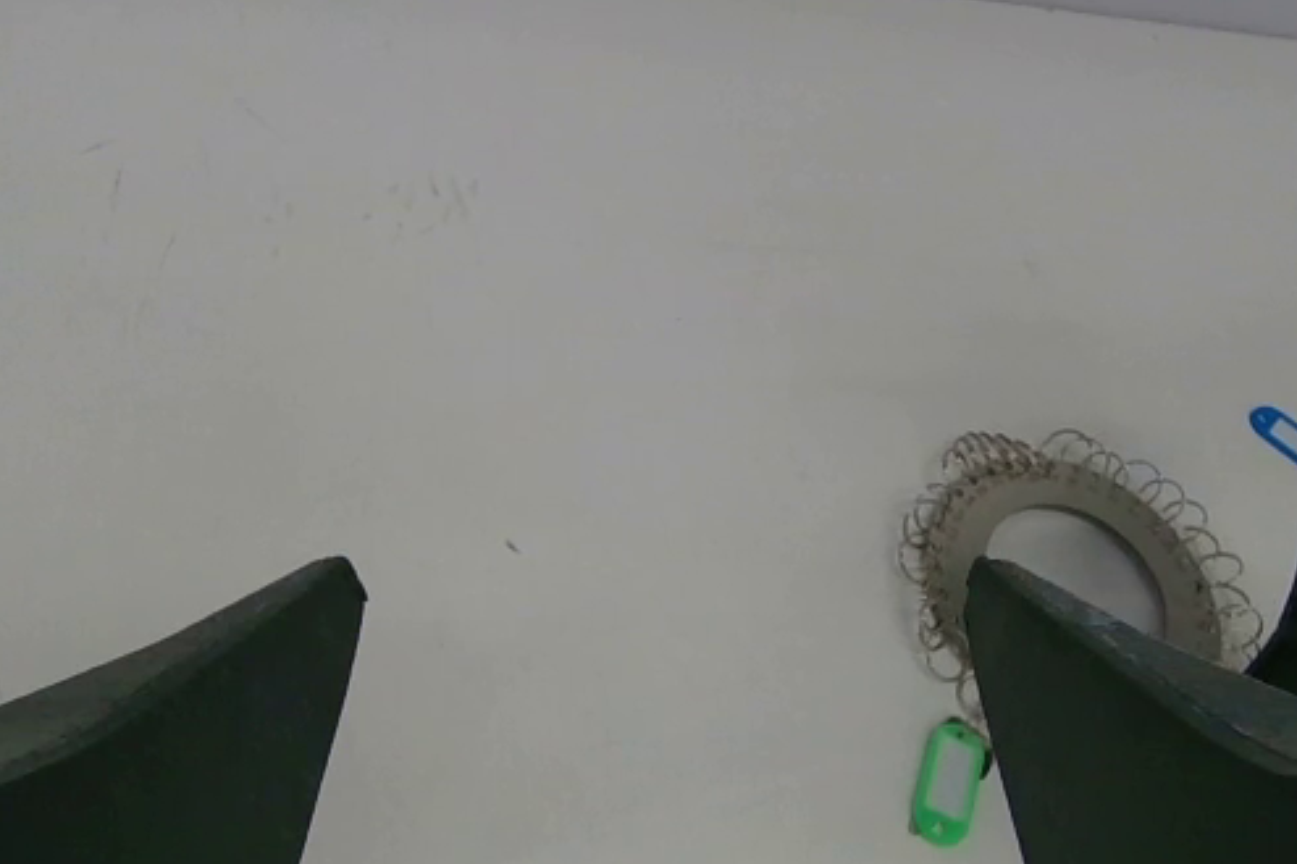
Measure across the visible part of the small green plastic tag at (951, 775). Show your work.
Actual size ≈ 5.0 cm
Edge pixels: (933, 844), (965, 722)
Size in pixels = √((965 - 933)² + (844 - 722)²) = 126 px
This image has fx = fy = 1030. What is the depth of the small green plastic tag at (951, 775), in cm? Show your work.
Distance from the camera = focal length · actual size / size in pixels = 1030 · 5.0 / 126 = 40.9 cm
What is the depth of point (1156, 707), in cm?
9.2
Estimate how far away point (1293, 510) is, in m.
0.51
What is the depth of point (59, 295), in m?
0.43
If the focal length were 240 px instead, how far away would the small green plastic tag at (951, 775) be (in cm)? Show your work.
Distance from the camera = focal length · actual size / size in pixels = 240 · 5.0 / 126 = 9.5 cm
